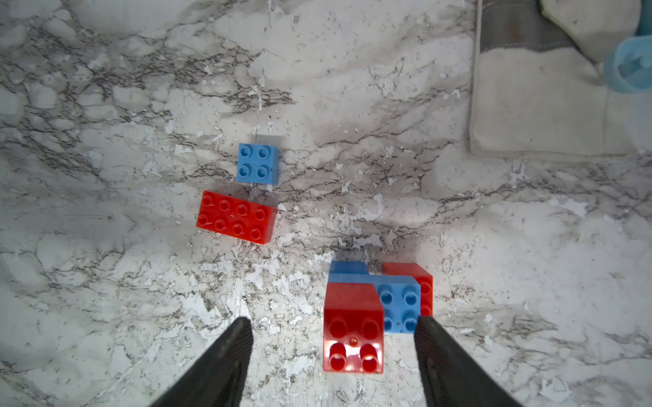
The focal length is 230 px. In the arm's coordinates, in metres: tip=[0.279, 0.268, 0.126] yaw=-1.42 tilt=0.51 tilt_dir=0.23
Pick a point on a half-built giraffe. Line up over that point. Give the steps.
Half-built giraffe: pixel (352, 309)
Where the gripper would land: (331, 306)
Offset right in the picture ≈ 0.011 m
Offset up in the picture ≈ 0.000 m
Picture right, in the arm's axes = (cos(yaw), sin(yaw)) = (cos(-1.42), sin(-1.42)) = (0.150, -0.989)
Picture up, in the arm's axes = (-sin(yaw), cos(yaw)) = (0.989, 0.150)
Move = offset right × picture right + offset up × picture up = 0.011 × (0.150, -0.989) + 0.000 × (0.989, 0.150) = (0.002, -0.011) m
New position = tip + move = (0.279, 0.268) + (0.002, -0.011) = (0.281, 0.257) m
Distance to move = √(0.002² + (-0.011)²) = 0.011 m
Lined up already (within 0.02 m)? 0.011 < 0.02, so yes
